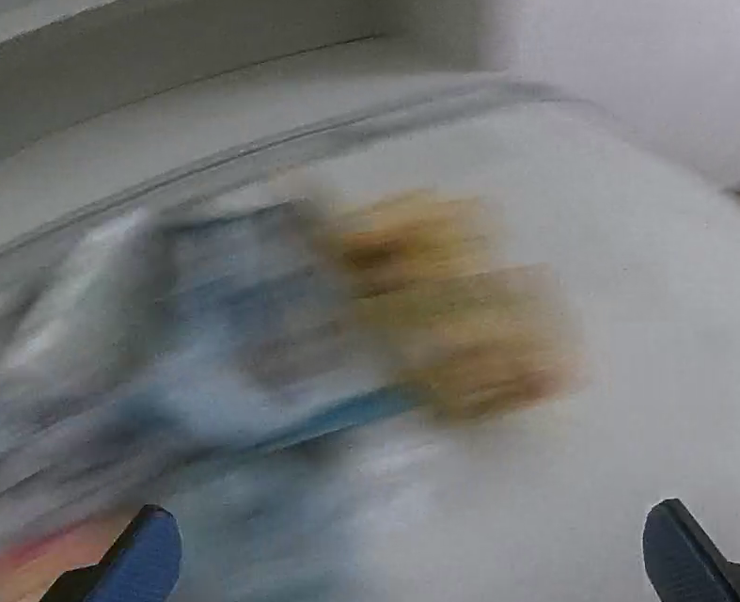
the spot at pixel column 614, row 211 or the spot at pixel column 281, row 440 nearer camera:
the spot at pixel column 281, row 440
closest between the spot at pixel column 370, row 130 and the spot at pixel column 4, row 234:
the spot at pixel column 4, row 234
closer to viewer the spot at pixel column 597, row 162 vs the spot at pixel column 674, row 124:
the spot at pixel column 597, row 162
